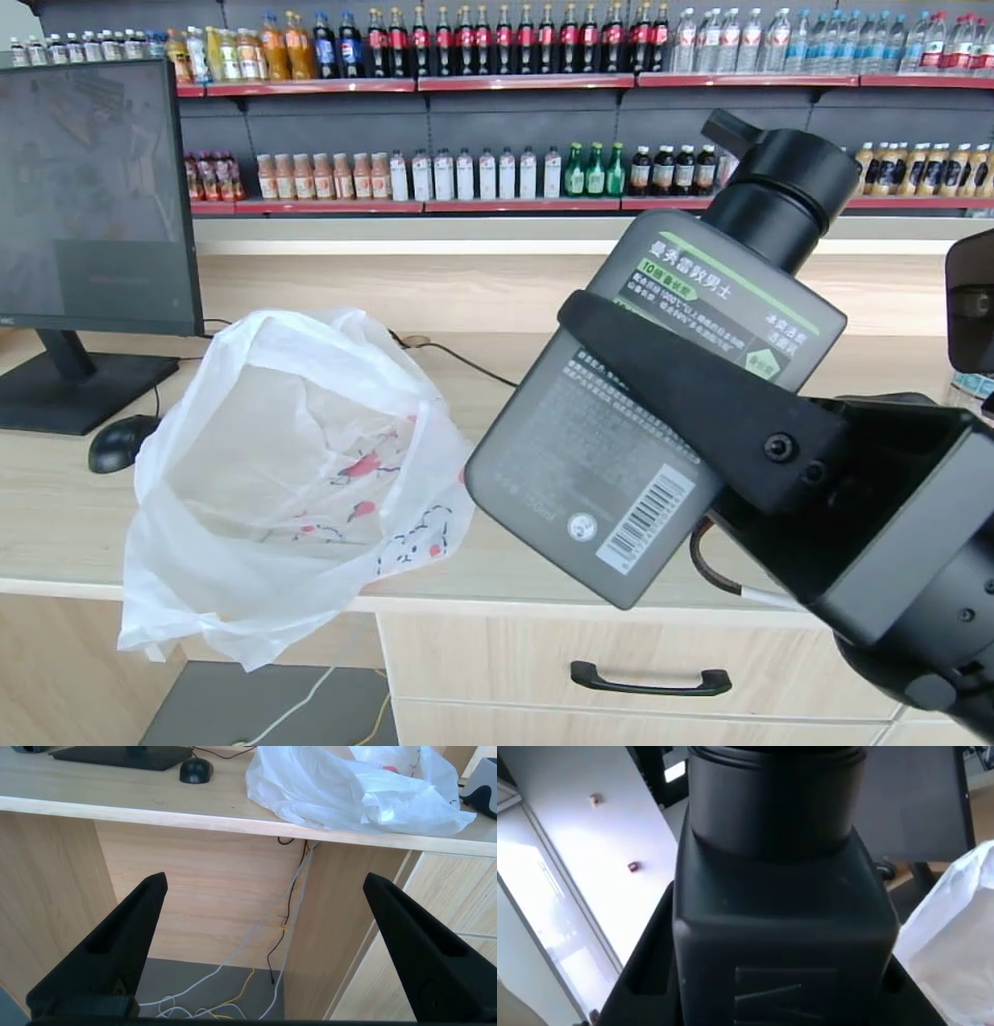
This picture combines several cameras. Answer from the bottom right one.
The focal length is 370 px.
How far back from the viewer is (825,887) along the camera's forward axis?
2.49 inches

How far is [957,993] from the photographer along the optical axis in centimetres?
41.9

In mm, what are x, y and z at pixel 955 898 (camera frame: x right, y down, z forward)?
(251, 16, 451)

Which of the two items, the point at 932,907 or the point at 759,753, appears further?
the point at 932,907

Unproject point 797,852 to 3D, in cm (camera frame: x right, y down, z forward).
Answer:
(0.9, -0.6, 6.6)

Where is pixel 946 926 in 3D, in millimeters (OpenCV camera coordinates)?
(246, 49, 459)

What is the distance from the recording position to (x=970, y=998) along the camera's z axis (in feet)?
1.32

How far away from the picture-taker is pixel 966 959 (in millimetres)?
456

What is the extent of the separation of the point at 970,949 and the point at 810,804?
482mm

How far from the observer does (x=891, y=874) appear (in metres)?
1.03

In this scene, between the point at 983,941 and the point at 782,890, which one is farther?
the point at 983,941

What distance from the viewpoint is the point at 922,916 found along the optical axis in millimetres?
461

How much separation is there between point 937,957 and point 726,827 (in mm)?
478

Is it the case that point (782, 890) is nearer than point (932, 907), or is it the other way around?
point (782, 890)

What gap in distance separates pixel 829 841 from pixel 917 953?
0.46m

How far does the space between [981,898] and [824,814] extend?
1.526ft

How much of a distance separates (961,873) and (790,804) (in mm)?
430

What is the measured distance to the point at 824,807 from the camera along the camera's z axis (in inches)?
2.47

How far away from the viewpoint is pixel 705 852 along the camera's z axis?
0.07m

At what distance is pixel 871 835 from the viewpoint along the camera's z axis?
2.666 feet
